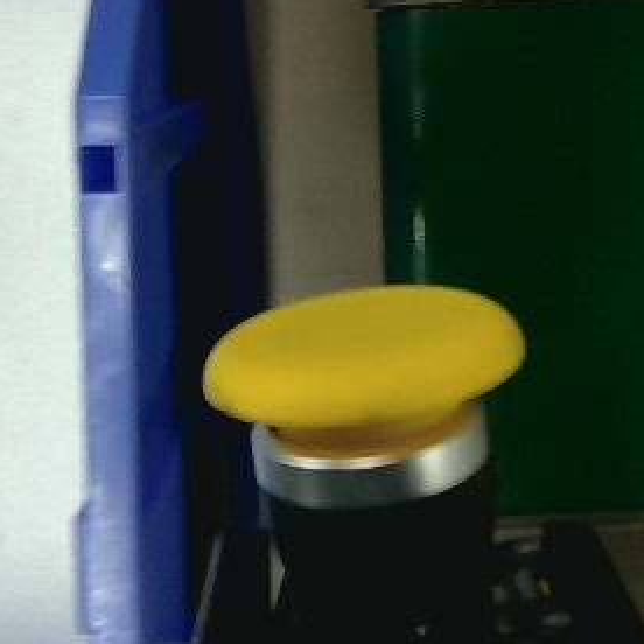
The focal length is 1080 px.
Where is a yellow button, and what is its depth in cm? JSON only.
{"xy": [395, 355], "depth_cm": 13.9}
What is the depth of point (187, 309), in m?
0.38
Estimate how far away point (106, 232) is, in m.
0.24
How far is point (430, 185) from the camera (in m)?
0.30
